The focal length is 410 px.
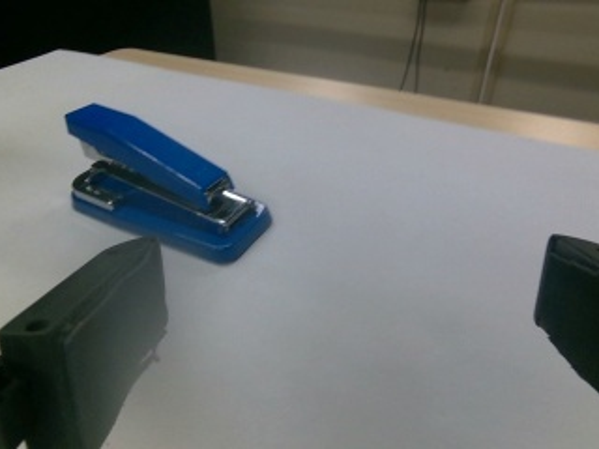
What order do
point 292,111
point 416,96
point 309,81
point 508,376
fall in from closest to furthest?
point 508,376
point 292,111
point 416,96
point 309,81

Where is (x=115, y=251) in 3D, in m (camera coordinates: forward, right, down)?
(0.083, -0.037, 0.005)

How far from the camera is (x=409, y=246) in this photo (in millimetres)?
229

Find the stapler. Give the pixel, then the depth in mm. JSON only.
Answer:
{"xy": [161, 184], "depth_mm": 232}

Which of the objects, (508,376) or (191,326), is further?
(191,326)

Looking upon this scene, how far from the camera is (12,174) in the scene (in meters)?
0.310

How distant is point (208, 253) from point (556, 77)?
1.391 meters

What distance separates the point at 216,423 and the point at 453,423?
0.091 metres

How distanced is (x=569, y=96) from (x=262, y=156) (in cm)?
131.5

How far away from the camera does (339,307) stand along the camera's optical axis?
0.198 metres

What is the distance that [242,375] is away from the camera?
0.173 metres

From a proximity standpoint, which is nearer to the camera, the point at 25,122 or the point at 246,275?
the point at 246,275

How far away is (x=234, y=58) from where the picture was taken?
1.615 meters

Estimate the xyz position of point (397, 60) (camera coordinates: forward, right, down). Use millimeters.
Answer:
(1360, 333, -554)

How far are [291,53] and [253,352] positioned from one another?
4.900 ft

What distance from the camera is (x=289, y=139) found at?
0.334 metres

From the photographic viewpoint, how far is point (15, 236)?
0.252 m

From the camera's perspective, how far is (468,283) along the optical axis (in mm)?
205
